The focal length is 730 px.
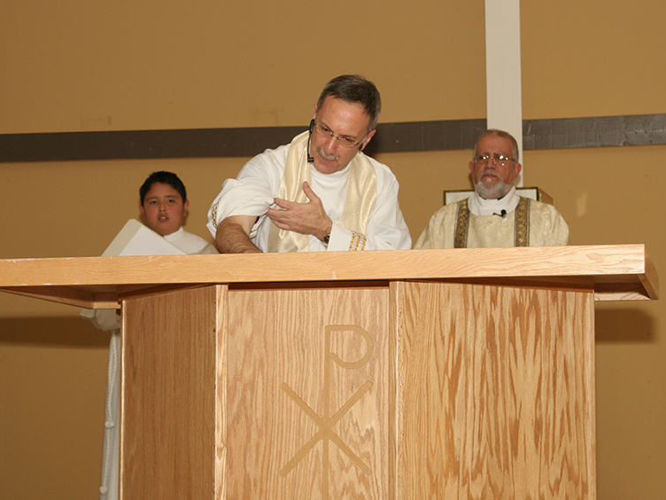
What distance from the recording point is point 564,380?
5.30 ft

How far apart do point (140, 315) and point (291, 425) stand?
55 cm

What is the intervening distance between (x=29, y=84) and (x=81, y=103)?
19.6 inches

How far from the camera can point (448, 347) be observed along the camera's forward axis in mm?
1485

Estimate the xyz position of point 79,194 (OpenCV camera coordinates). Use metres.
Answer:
(-2.04, -0.44, 5.87)

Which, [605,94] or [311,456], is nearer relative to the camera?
[311,456]

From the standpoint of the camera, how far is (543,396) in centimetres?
158

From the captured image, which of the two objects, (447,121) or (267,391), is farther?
(447,121)

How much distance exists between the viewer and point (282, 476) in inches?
59.7

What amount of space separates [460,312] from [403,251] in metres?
0.19

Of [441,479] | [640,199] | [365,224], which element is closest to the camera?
[441,479]

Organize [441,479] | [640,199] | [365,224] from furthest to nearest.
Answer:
[640,199] > [365,224] > [441,479]

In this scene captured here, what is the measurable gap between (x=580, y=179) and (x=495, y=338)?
4.06 m

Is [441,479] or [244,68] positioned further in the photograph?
[244,68]

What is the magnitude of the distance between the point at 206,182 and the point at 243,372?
4.29 m

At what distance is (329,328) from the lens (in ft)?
5.03

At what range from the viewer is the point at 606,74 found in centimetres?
530

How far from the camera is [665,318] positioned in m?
5.10

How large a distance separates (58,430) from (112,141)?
2.30m

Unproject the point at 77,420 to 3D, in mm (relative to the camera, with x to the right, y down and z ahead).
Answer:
(-1986, 1325, 5680)

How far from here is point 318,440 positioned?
4.96ft

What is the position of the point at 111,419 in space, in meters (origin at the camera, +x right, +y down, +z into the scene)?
(-1.22, 0.93, 4.01)

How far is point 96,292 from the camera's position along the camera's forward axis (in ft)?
7.00
